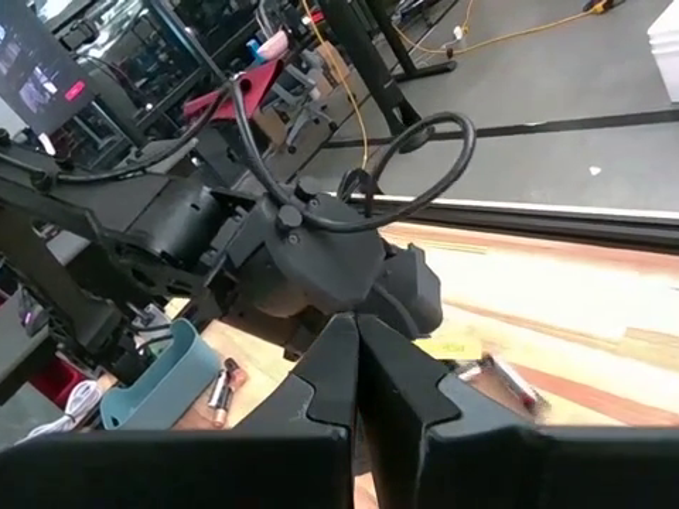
depth from camera for the surface at (553,64)
I need it in cm. Answer in a sentence. The range from the camera to the surface at (553,64) is 241cm.
Depth of the surface at (666,47) from the viewer, in cm? Answer in a sentence. The surface at (666,47) sits 162cm from the camera.
Find the depth of the surface at (419,265). I need it in cm. Answer in a sentence. The z-distance from the camera to the surface at (419,265) is 32cm.
Can you tell if the surface at (129,69) is closer to the camera than the surface at (494,146)? Nope.
How far does the camera sit from the surface at (637,23), in cm? Answer in a sentence. The estimated depth of the surface at (637,23) from the camera is 225cm.
I want to know how far the surface at (669,154) is from the camera. I need it in cm. Answer in a sentence. The z-distance from the camera to the surface at (669,154) is 158cm.
